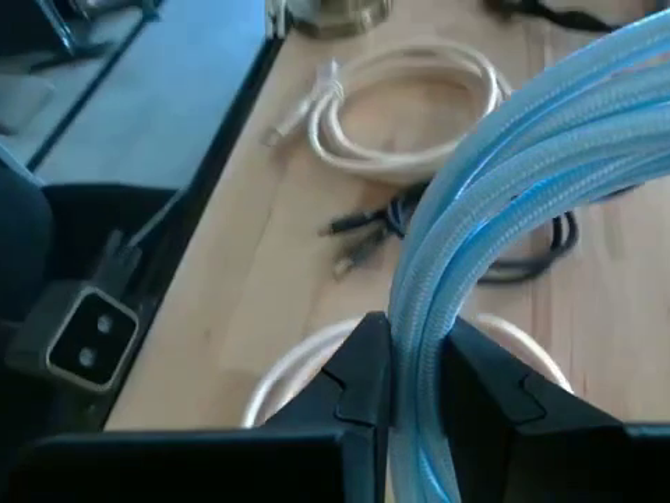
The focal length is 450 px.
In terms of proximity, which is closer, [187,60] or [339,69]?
[339,69]

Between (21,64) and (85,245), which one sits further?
(21,64)

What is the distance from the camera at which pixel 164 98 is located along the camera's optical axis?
2.018 m

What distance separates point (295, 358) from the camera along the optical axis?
0.709 feet

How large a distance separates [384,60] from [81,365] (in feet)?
0.954

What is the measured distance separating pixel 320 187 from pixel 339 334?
0.403 feet

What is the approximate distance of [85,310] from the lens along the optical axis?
23.8 centimetres

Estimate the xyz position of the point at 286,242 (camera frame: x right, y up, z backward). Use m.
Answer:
(-0.030, 0.006, -0.291)

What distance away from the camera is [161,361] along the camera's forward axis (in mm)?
265

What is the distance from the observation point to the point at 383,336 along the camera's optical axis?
0.296 feet

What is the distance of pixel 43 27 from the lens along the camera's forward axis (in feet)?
7.937

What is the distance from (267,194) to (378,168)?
0.275ft

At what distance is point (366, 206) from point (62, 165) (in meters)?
1.974

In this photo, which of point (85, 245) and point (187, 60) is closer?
point (85, 245)

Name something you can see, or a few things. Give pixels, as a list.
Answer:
- coiled pale blue cable [575, 183]

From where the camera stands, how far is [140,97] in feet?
6.783

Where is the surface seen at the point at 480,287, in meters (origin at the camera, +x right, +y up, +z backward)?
(0.081, -0.020, -0.243)

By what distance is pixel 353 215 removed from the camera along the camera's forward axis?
0.866 ft
